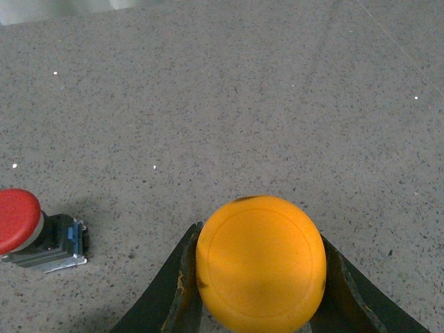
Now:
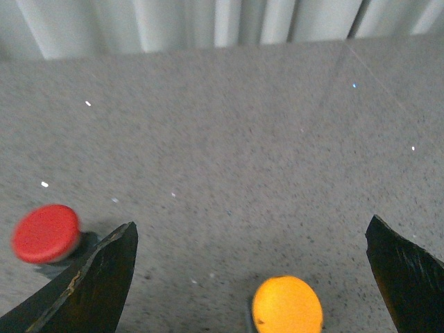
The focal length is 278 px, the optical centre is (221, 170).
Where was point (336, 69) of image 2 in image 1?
[331, 14]
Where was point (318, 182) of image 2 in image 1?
[312, 142]
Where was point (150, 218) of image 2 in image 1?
[130, 193]
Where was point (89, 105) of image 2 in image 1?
[57, 74]
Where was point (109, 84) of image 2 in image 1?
[77, 49]
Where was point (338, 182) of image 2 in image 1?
[333, 140]
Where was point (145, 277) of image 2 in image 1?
[129, 256]
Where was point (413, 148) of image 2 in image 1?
[416, 97]
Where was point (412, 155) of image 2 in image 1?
[415, 106]
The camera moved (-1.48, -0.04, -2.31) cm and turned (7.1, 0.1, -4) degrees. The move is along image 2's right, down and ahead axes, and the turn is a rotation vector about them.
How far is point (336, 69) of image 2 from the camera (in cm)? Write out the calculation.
In image 1: (331, 14)
Lens distortion: small
Without the rotation = (331, 14) rotated by (-7.1, -0.1, 4) degrees = (333, 64)
Parallax in y = 64 - 69 = -5 px, too small to triangulate
Depth ≈ 43.4 cm
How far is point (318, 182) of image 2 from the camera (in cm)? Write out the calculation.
In image 1: (312, 142)
Lens distortion: small
Without the rotation = (312, 142) rotated by (-7.1, -0.1, 4) degrees = (312, 183)
Parallax in x = 312 - 318 = -6 px, too small to triangulate
Depth ≈ 29.3 cm
